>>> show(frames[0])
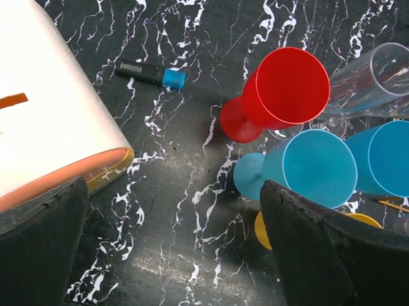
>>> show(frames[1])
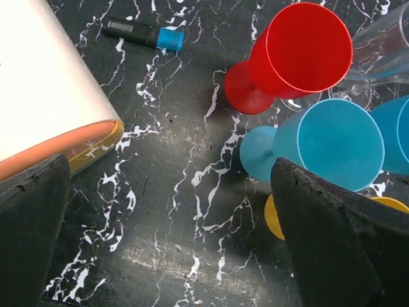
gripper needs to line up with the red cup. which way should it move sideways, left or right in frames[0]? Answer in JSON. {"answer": "right"}
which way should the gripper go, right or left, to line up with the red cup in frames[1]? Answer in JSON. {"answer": "right"}
